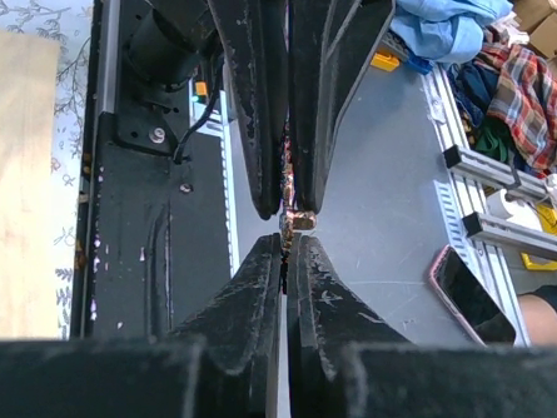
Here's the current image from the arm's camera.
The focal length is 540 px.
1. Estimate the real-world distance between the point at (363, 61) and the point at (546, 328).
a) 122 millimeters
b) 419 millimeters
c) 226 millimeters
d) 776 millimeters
d) 776 millimeters
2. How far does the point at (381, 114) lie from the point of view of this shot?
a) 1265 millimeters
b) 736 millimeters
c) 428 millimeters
b) 736 millimeters
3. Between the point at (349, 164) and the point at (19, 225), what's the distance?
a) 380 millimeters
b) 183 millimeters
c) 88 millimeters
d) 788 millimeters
a) 380 millimeters
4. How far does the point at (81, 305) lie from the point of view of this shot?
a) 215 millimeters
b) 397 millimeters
b) 397 millimeters
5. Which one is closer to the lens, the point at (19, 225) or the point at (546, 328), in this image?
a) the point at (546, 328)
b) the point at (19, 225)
b) the point at (19, 225)
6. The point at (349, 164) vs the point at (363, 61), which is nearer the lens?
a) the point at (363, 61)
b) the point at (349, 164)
a) the point at (363, 61)
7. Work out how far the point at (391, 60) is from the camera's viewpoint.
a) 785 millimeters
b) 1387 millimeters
a) 785 millimeters
